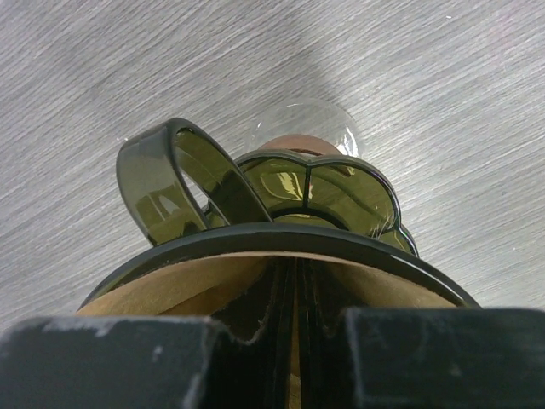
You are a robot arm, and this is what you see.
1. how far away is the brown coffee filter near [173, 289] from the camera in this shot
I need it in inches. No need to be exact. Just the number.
3
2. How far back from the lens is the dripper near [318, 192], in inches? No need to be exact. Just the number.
5
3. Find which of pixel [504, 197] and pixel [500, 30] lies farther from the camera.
pixel [504, 197]
